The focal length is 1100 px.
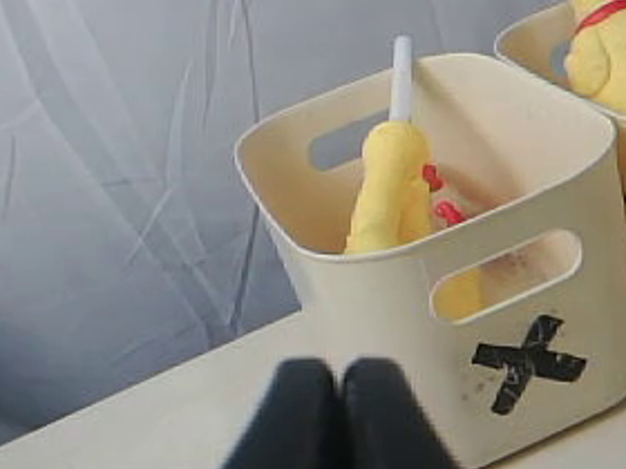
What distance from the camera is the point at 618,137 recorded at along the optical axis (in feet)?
1.775

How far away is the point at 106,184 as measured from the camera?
0.871m

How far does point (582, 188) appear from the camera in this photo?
0.520 meters

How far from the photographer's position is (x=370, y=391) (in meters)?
0.108

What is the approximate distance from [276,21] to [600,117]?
0.352 meters

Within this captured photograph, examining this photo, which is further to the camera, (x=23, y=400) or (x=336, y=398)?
(x=23, y=400)

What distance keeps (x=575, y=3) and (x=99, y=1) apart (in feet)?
1.135

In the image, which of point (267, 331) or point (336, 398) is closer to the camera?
point (336, 398)

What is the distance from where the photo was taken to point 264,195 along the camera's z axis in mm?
661

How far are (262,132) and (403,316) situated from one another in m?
0.228

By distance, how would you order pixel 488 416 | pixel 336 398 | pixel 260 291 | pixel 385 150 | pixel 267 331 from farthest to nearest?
1. pixel 260 291
2. pixel 267 331
3. pixel 385 150
4. pixel 488 416
5. pixel 336 398

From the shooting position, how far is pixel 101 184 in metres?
0.870

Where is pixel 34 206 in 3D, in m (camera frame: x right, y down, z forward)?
(-0.219, -0.023, 0.871)

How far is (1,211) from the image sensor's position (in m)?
0.869

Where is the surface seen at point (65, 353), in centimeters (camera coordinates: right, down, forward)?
(-20.8, 10.0, 94.5)

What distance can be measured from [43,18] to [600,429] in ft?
1.597

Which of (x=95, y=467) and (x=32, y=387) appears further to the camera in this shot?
(x=32, y=387)

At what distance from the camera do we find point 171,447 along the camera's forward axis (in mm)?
687

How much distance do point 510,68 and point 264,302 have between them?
0.362 m

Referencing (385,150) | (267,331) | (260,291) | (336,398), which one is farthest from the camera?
(260,291)

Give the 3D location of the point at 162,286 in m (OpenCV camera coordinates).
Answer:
(-0.125, 0.043, 0.923)

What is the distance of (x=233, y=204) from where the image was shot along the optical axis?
901 mm

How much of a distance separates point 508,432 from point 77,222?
1.437 ft
